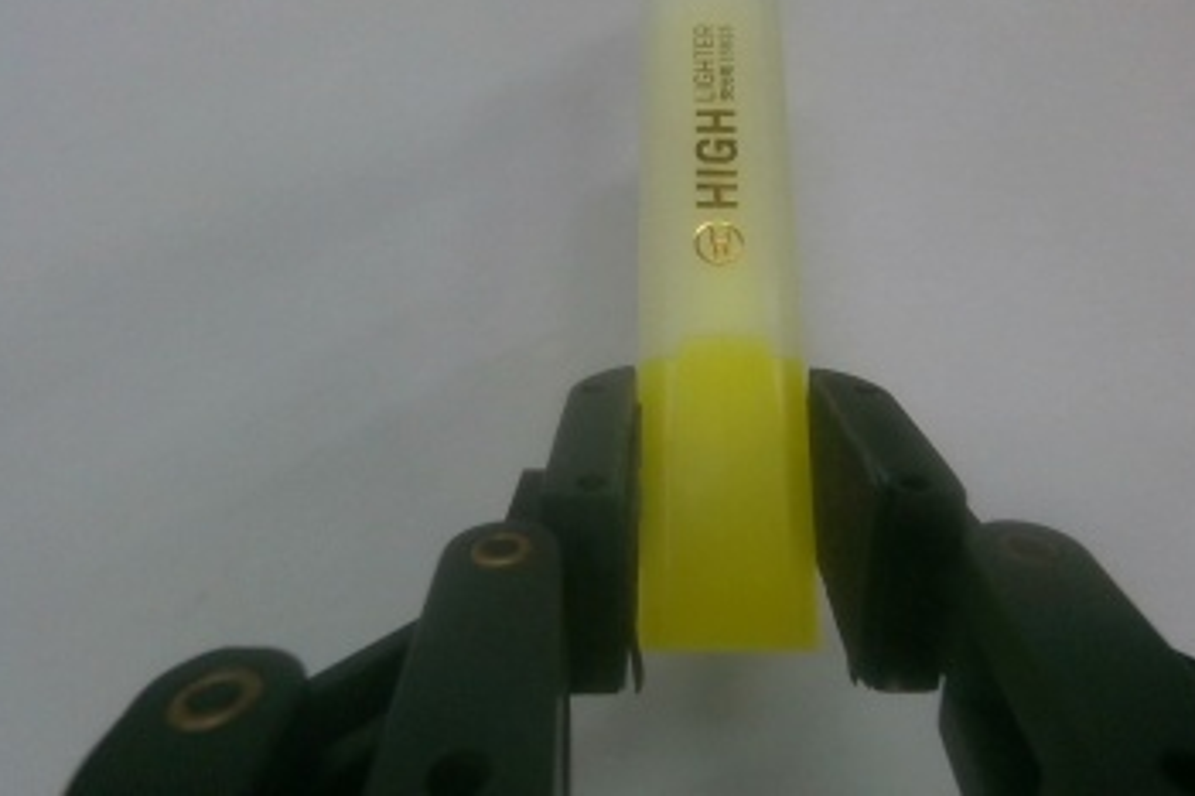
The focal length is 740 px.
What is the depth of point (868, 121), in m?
0.186
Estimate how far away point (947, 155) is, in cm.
18.4
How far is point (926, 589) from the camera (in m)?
0.076
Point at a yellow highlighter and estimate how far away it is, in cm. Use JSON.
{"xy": [722, 319], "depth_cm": 9.7}
